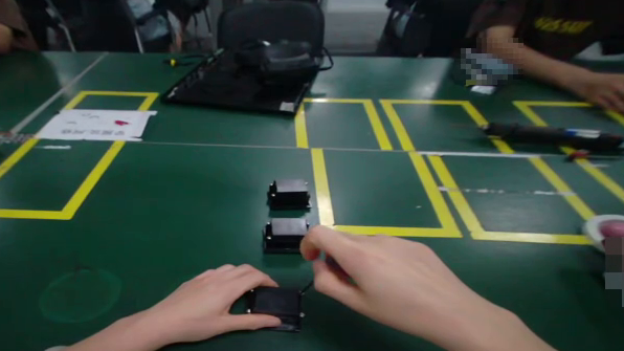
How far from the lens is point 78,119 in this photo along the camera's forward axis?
0.705 meters

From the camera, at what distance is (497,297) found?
1.305 ft

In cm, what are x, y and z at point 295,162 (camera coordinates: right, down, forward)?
(-3.2, -2.8, 63.9)

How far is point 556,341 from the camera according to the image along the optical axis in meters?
0.346

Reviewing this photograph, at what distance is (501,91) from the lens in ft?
3.378

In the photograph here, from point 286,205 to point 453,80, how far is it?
90.4 centimetres

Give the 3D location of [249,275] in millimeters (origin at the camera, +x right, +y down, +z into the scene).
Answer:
(-61, 131, 311)

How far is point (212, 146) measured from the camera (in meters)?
0.652

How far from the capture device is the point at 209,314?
0.839 ft

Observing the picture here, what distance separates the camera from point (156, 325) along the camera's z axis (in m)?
0.231

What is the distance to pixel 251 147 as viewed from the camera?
2.179 feet

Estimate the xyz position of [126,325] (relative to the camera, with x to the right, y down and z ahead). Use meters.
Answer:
(-0.155, 0.164, 0.228)

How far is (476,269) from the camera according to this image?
17.26 inches
